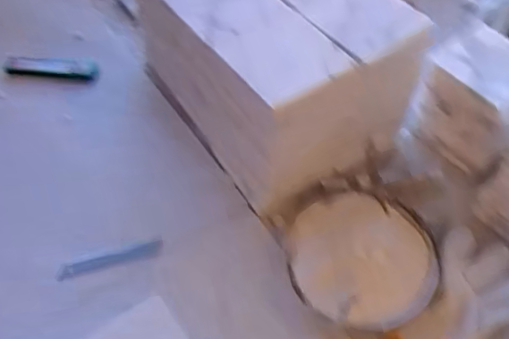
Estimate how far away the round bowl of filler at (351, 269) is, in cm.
57.3
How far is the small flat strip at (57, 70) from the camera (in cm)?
74.7
